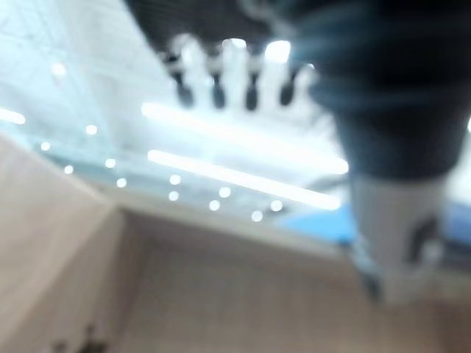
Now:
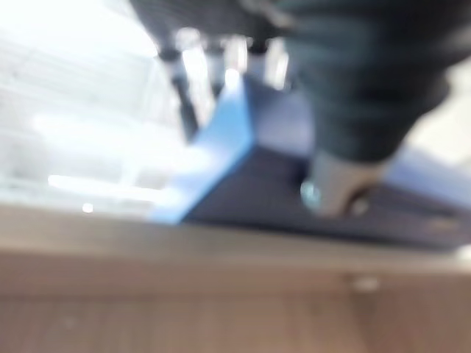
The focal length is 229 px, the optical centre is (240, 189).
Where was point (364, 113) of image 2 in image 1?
on the gripper
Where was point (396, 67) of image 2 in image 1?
on the gripper
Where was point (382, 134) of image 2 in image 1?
on the gripper
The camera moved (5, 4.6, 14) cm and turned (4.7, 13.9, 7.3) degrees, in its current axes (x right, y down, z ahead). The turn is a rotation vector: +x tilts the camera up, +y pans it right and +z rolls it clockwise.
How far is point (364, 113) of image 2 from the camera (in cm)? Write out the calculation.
Match in image 1: it moves with the camera, so can't triangulate
Estimated depth: about 6.0 cm
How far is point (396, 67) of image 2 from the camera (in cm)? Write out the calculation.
Match in image 1: it moves with the camera, so can't triangulate
Estimated depth: about 5.0 cm
